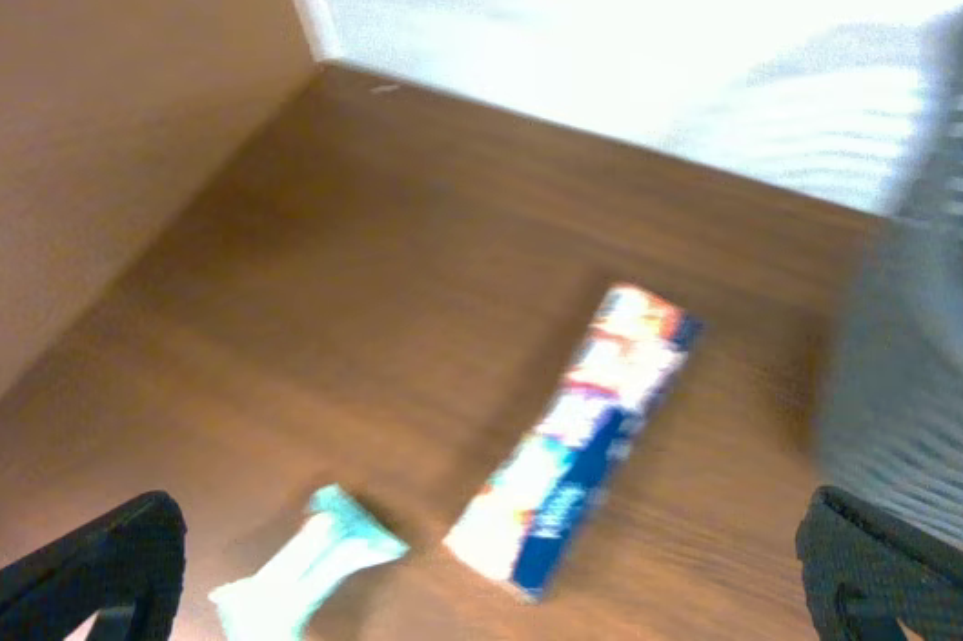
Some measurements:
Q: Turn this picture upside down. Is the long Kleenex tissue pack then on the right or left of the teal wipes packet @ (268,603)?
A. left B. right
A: A
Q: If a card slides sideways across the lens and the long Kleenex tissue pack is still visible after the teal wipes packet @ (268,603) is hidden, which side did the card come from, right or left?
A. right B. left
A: B
